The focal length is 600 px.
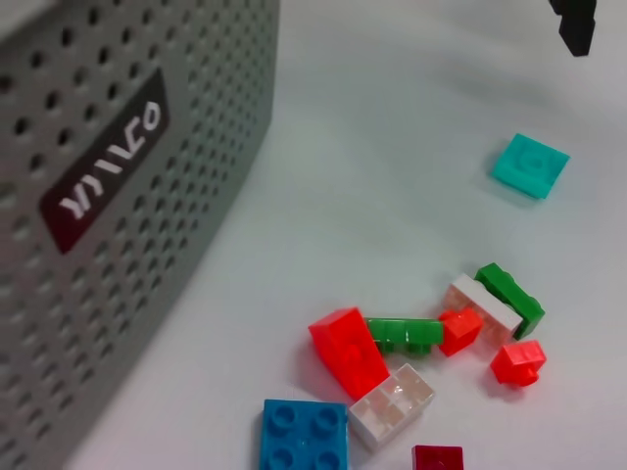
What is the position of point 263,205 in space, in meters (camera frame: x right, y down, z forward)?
(-0.022, -0.017, 0.301)

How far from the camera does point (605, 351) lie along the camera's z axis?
0.855ft

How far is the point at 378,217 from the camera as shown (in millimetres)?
301

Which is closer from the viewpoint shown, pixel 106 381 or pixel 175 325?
pixel 106 381

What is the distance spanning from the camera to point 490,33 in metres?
0.428

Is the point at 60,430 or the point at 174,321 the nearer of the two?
the point at 60,430

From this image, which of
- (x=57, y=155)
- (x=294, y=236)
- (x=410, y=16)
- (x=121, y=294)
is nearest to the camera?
(x=57, y=155)

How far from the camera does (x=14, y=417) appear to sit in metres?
0.160

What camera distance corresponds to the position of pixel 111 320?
191 mm

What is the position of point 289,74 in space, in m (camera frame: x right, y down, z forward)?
(-0.011, -0.103, 0.376)

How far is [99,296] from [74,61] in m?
0.073

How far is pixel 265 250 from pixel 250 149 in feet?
0.164

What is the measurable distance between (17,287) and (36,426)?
0.052 metres

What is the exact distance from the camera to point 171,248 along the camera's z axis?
219mm

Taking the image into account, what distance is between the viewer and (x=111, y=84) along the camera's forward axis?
0.151 meters

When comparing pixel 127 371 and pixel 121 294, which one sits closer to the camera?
pixel 121 294

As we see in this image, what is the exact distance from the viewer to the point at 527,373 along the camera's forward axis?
236 mm

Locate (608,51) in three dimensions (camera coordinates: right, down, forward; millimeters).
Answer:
(213, -133, 425)

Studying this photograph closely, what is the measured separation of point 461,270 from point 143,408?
6.07 inches

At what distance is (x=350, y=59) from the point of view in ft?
1.289

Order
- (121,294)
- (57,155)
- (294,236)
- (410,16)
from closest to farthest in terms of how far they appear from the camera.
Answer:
(57,155), (121,294), (294,236), (410,16)

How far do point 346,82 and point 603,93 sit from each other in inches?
6.61

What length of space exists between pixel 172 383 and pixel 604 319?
191 mm
